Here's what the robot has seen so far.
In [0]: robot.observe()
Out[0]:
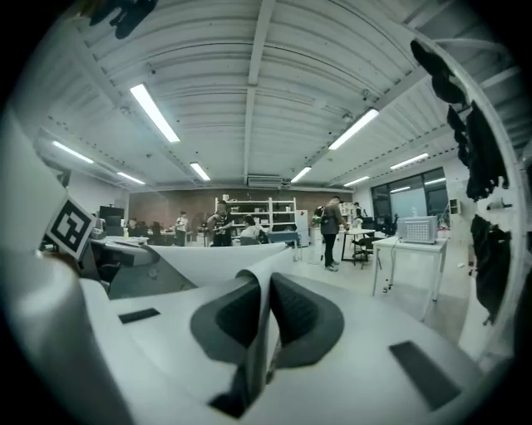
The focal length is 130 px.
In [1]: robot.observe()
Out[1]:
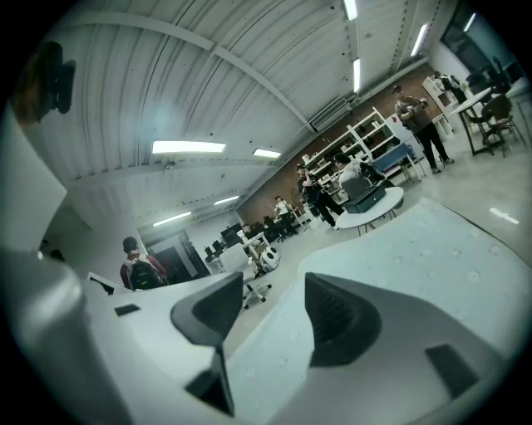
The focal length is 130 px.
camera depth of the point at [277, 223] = 496cm
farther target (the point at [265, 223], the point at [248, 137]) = The point at [265, 223]
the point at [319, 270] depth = 48cm
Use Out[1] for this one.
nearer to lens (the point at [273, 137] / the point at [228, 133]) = The point at [228, 133]
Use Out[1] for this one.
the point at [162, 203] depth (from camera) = 279cm
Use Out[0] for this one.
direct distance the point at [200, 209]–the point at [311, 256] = 426cm
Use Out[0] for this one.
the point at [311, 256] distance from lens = 348cm
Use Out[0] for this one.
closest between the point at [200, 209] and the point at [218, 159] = The point at [218, 159]
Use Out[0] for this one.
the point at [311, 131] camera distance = 225cm
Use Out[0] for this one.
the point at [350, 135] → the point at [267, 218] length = 366cm
